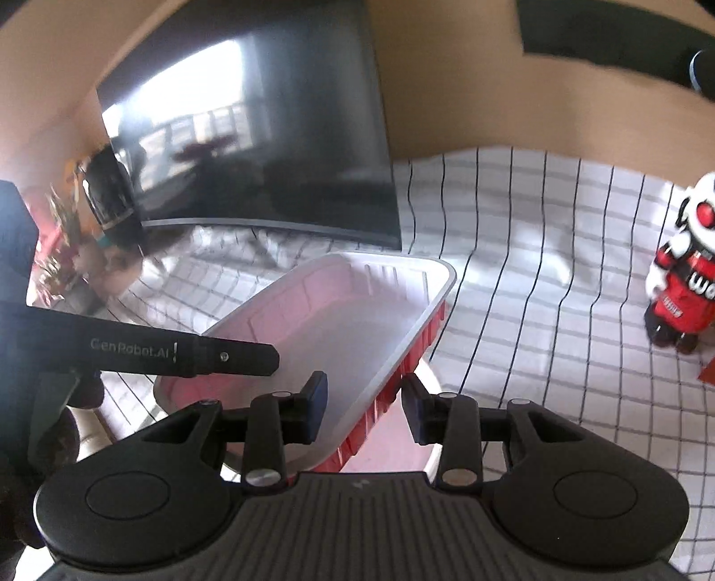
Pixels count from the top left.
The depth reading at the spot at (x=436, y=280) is 19 cm.
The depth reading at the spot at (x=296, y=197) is 46 cm.
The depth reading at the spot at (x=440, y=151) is 44 cm.
